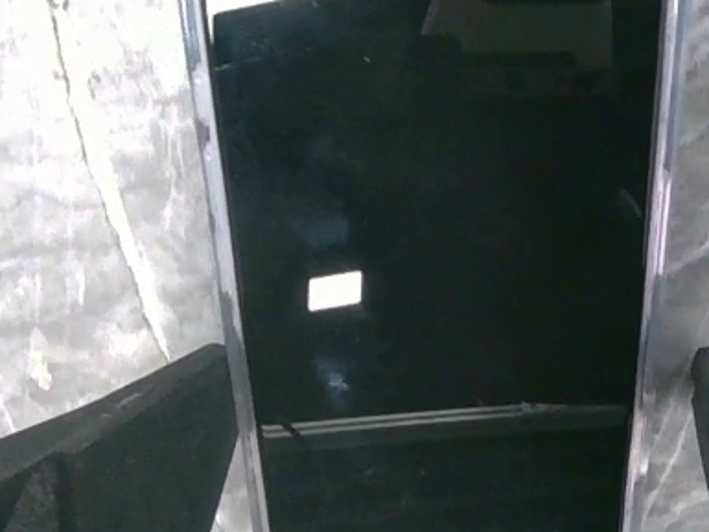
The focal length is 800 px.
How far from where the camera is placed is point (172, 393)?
124 mm

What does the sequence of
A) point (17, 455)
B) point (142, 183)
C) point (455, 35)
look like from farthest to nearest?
1. point (142, 183)
2. point (455, 35)
3. point (17, 455)

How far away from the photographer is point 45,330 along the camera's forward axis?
16.4 cm

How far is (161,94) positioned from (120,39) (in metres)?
0.011

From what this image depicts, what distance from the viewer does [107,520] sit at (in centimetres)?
10.6

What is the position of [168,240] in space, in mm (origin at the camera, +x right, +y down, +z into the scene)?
(-33, -5, 153)

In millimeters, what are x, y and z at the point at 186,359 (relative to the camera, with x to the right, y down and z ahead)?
(-27, 16, 139)

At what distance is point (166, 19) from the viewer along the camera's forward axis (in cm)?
13.7

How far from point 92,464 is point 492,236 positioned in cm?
7.2

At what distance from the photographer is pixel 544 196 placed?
134 millimetres

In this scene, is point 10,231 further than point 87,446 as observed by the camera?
Yes

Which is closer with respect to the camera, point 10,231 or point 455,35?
point 455,35

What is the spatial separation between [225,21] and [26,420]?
3.62 inches

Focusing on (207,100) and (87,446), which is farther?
(207,100)

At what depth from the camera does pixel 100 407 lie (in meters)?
0.116

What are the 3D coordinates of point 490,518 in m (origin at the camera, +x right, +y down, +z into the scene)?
(0.028, 0.051, 0.159)

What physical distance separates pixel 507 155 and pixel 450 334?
0.115ft

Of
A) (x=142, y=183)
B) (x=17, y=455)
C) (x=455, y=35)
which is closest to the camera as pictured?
(x=17, y=455)

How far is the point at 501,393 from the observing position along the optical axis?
0.490ft

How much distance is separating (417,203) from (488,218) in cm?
1.3

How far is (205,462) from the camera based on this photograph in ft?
0.453

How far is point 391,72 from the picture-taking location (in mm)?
132

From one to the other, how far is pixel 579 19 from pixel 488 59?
1.6cm
